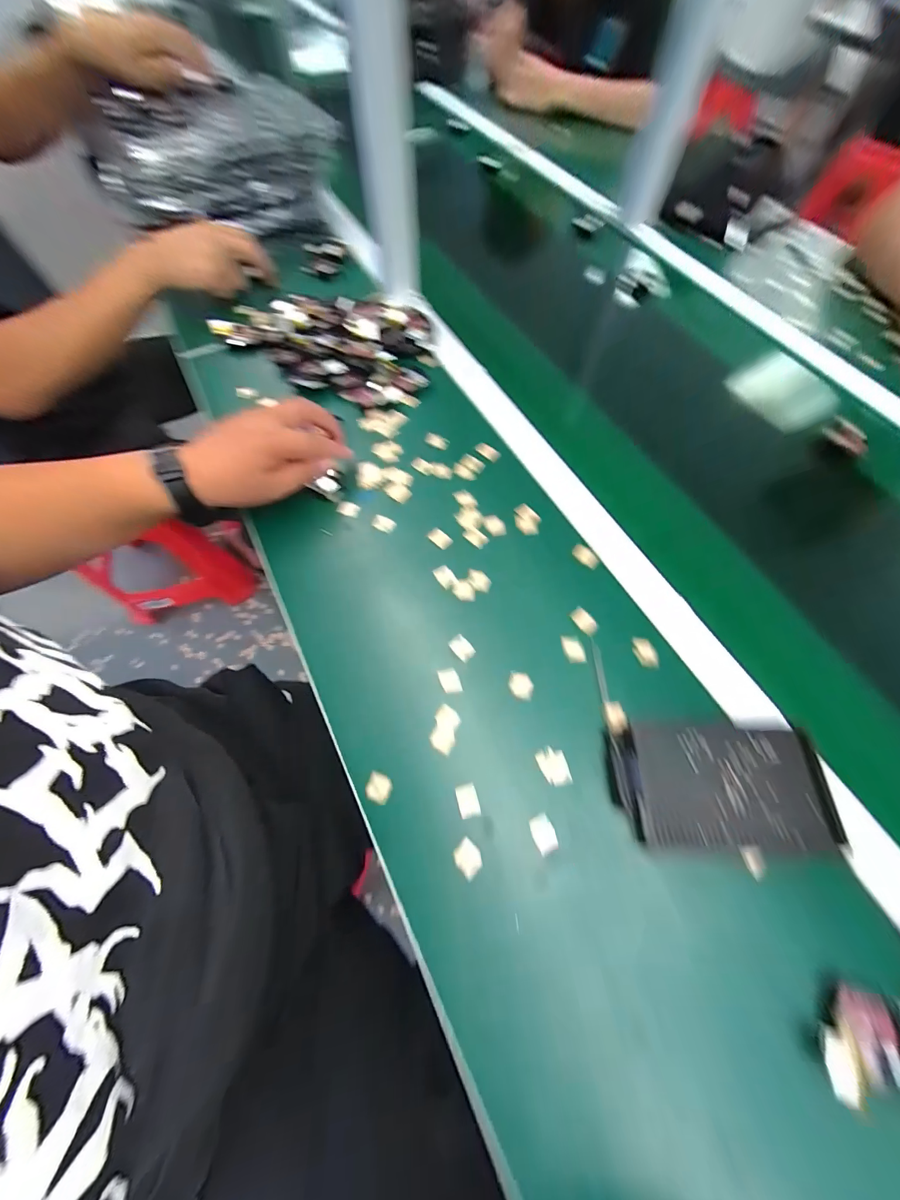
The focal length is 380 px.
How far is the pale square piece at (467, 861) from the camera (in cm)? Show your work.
Opposite edges: (458, 845), (479, 872)
Actual size ≈ 2.5 cm
Size in pixels = √((479 - 458)² + (872 - 845)²) = 34 px
Depth = focal length · actual size / size in pixels = 380 · 2.5 / 34 = 27.9 cm
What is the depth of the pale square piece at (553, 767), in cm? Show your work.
Opposite edges: (546, 747), (562, 786)
Actual size ≈ 3.4 cm
Size in pixels = √((562 - 546)² + (786 - 747)²) = 42 px
Depth = focal length · actual size / size in pixels = 380 · 3.4 / 42 = 30.8 cm
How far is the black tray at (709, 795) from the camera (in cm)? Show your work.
Opposite edges: (607, 783), (831, 795)
Actual size ≈ 16.9 cm
Size in pixels = √((831 - 607)² + (795 - 783)²) = 224 px
Depth = focal length · actual size / size in pixels = 380 · 16.9 / 224 = 28.7 cm
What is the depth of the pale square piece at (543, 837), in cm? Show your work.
Opposite edges: (535, 816), (551, 853)
Actual size ≈ 3.0 cm
Size in pixels = √((551 - 535)² + (853 - 816)²) = 40 px
Depth = focal length · actual size / size in pixels = 380 · 3.0 / 40 = 28.5 cm
